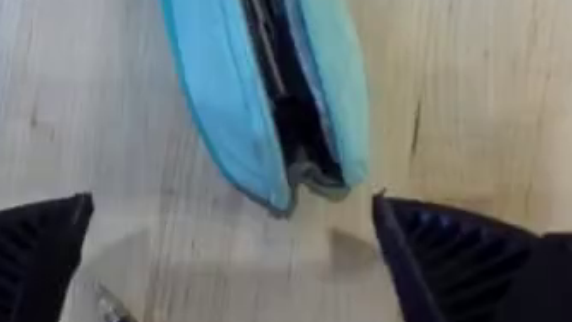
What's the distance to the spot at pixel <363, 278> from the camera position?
34.8 centimetres.
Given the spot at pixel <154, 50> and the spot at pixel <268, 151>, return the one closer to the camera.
The spot at pixel <268, 151>.
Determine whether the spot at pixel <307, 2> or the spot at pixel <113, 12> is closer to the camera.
The spot at pixel <307, 2>.
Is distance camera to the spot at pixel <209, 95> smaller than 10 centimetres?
No.
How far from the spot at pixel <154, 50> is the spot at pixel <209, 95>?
6.9 centimetres.
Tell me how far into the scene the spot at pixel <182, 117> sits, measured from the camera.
34.3 centimetres.
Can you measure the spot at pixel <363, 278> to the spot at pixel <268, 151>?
10.8 centimetres.
